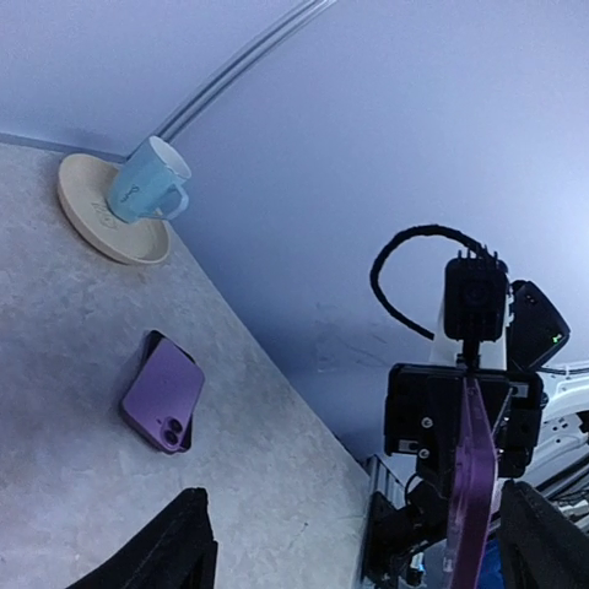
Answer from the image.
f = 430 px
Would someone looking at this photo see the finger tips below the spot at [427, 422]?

Yes.

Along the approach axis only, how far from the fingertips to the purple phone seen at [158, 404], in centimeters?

Something like 24 cm.

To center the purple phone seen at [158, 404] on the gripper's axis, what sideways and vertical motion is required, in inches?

Move 7 in left and 7 in down.

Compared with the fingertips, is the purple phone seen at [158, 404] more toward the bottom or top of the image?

The purple phone seen at [158, 404] is closer to the top edge than the fingertips.

